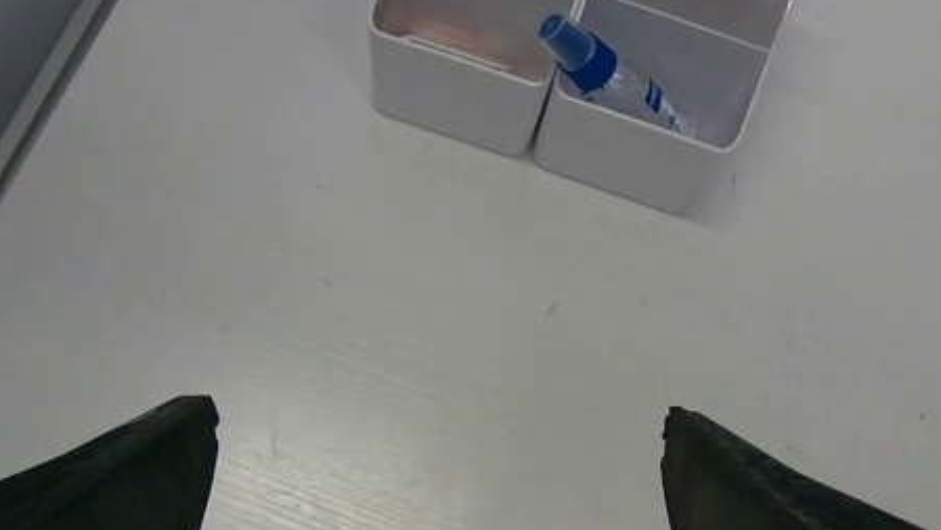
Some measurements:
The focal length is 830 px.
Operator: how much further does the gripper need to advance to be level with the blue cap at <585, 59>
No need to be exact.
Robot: 25 cm.
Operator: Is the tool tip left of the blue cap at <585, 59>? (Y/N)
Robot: Y.
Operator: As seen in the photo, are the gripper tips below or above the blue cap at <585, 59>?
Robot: Below.
